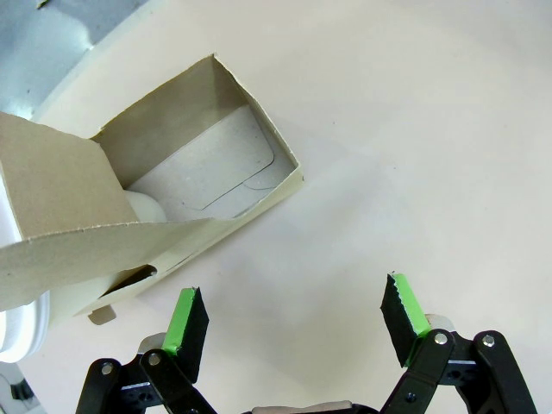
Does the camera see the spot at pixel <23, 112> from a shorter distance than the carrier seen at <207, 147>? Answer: No
